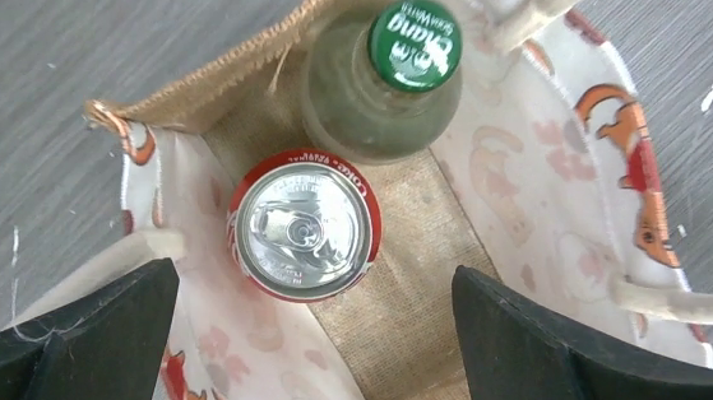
What does the Coke can measure across? (Unit: centimeters)
about 6.0 cm

the Coke can or the green cap nearer to camera
the green cap

